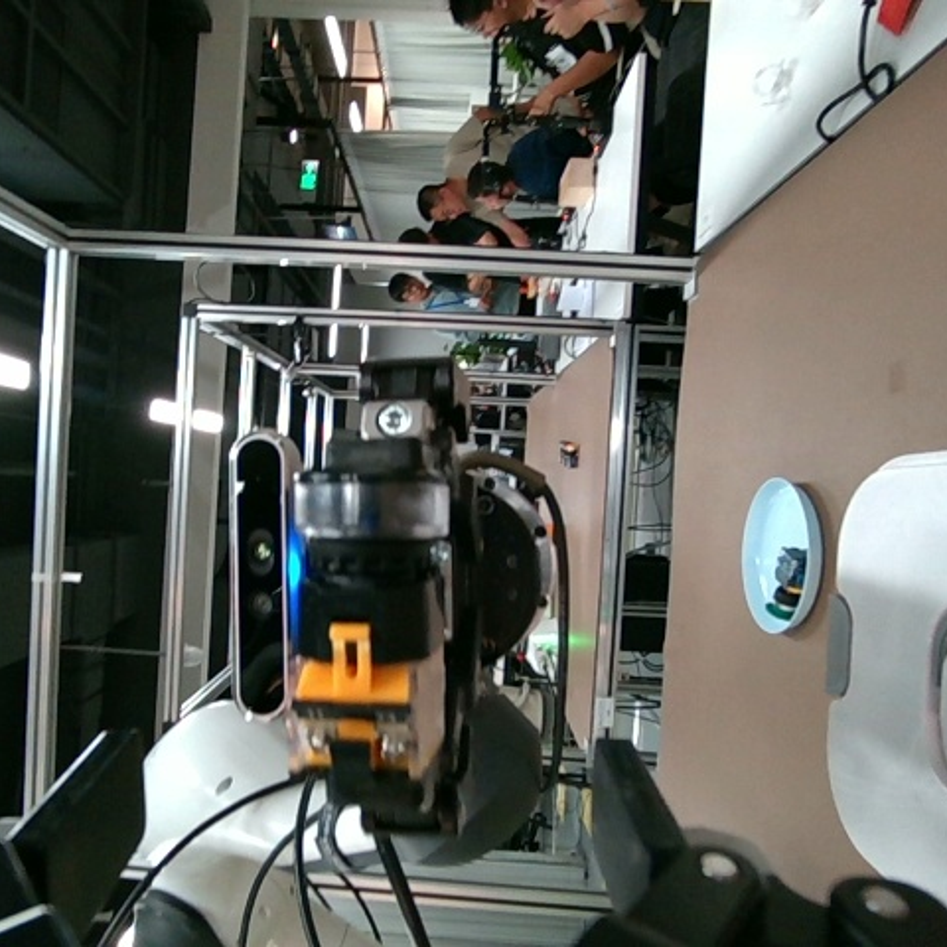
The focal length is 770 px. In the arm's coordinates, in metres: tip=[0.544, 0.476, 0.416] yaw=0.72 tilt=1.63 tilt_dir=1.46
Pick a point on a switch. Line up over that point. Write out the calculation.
Switch: pixel (346, 695)
Spot straight below the gripper: (375, 754)
Offset right in the picture ≈ 0.008 m, ignoring height (the point only appears left of the landing spot because of the viewpoint)
Offset up in the picture ≈ -0.009 m, ignoring height (the point only appears above the landing spot because of the viewpoint)
Picture right, in the arm's axes = (cos(yaw), sin(yaw)) = (cos(0.72), sin(0.72)) = (0.752, 0.659)
Picture up, in the arm's axes = (-sin(yaw), cos(yaw)) = (-0.659, 0.752)
Move = offset right × picture right + offset up × picture up = 0.008 × (0.752, 0.659) + (-0.009) × (-0.659, 0.752) = (0.012, -0.001) m
Goal = tip + move = (0.544, 0.476) + (0.012, -0.001) = (0.556, 0.475) m
Distance to move = √(0.012² + (-0.001)²) = 0.012 m
Lined up before moving (within 0.02 m)? 0.012 < 0.02, so yes
